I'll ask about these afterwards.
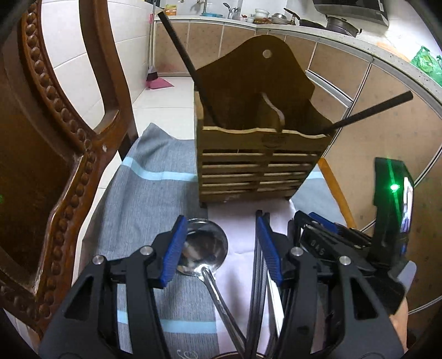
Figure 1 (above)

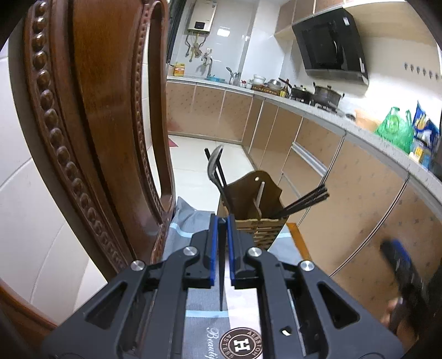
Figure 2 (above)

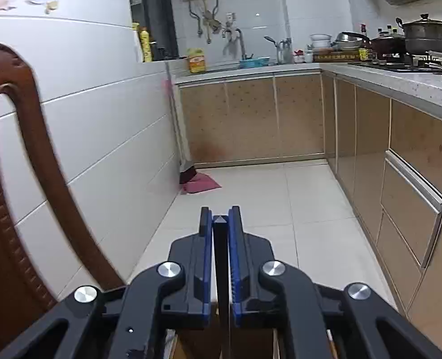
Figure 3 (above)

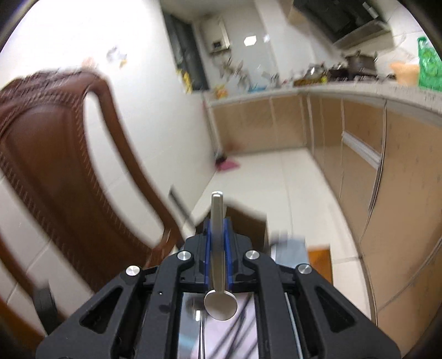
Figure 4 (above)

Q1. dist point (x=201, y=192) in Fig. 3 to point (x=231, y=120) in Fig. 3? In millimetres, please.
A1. 641 mm

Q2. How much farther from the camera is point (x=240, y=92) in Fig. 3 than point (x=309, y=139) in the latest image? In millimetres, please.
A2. 321 mm

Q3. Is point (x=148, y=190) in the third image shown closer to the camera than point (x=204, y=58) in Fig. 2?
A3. yes

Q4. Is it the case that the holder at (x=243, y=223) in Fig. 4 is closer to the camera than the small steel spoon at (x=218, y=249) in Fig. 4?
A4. no

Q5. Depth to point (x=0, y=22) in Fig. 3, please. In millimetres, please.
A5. 508 mm

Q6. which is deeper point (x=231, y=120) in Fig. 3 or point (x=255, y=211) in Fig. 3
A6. point (x=231, y=120) in Fig. 3

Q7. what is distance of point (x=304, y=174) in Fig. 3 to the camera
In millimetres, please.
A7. 2009 mm

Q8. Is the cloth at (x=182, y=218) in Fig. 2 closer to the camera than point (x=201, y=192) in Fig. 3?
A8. yes

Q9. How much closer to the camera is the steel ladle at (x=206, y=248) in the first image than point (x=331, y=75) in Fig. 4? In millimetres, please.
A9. 854 mm

